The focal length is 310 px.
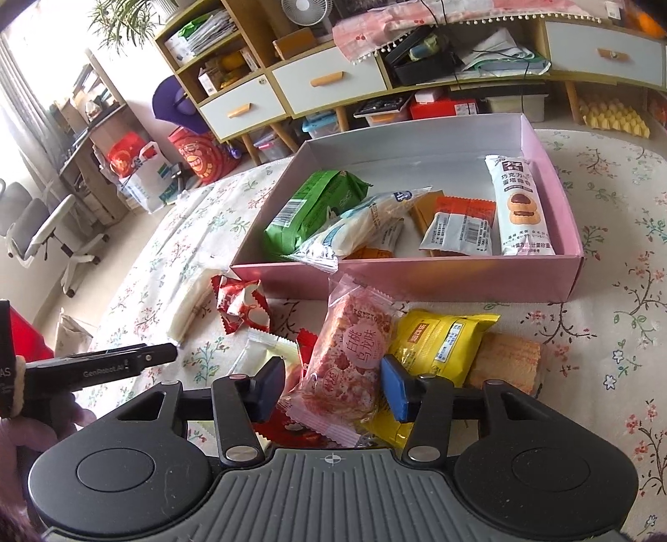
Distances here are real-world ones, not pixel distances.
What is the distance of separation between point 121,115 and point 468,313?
218.0 centimetres

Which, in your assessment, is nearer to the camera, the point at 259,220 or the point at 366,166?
the point at 259,220

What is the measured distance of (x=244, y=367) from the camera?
0.699 feet

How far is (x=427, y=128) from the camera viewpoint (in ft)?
0.942

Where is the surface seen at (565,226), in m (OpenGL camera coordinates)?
(0.151, 0.040, -0.159)

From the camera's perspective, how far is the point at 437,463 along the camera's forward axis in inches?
2.13

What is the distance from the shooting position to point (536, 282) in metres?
0.159

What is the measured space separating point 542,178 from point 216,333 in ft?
1.031

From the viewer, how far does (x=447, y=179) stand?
0.277 m

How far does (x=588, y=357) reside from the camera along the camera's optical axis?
137 millimetres

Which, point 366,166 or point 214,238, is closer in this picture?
point 366,166

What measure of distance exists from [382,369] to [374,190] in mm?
227

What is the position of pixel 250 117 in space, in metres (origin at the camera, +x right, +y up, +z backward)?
(-0.331, 0.674, -1.066)

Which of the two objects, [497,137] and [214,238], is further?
[214,238]

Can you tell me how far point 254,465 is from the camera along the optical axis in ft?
0.180

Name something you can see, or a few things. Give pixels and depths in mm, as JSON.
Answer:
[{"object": "pink snack pack", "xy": [354, 359], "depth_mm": 126}, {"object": "yellow pack", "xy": [442, 337], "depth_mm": 158}, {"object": "pink box", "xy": [417, 283], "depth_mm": 193}, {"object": "wafer pack", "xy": [508, 363], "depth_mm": 142}, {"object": "green pack", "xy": [312, 209], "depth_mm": 246}]

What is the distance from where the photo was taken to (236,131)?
1.139 metres

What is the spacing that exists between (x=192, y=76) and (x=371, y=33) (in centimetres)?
75.7
